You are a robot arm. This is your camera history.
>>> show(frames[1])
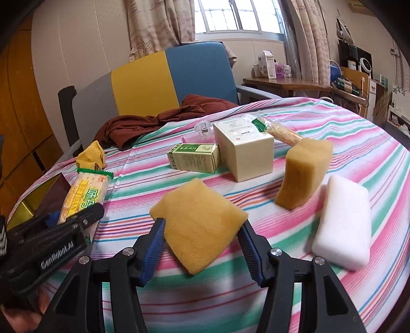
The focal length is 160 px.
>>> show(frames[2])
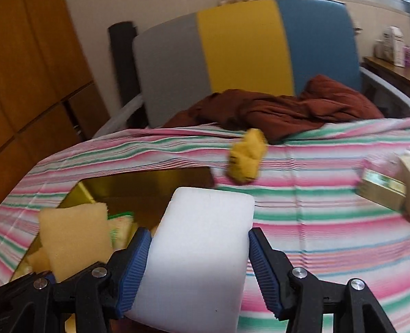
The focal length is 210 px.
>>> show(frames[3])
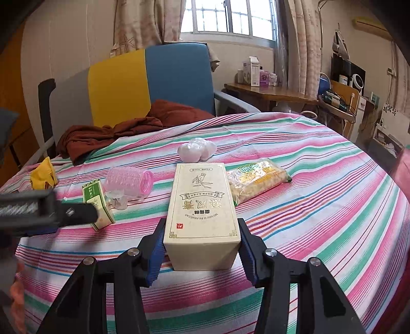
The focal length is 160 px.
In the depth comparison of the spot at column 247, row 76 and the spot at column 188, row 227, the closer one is the spot at column 188, row 227.
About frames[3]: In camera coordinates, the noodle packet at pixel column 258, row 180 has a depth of 18.8 cm.
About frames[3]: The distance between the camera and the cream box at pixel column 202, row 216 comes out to 11.0 cm.
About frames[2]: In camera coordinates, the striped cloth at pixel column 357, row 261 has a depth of 17.0 cm.
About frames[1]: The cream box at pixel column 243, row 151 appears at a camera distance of 16.6 cm.
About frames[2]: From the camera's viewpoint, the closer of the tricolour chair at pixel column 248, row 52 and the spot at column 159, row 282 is the spot at column 159, row 282.
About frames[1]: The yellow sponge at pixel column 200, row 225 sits 10.8 cm from the camera.
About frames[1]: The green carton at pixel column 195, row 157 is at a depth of 21.0 cm.
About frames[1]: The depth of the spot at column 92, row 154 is 25.5 cm.
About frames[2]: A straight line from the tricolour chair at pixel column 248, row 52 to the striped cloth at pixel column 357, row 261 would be 89.2 cm long.
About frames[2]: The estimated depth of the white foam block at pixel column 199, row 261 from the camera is 10.3 cm.
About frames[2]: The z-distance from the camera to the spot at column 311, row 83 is 60.4 cm.
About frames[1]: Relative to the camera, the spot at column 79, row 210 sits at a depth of 13.5 cm.
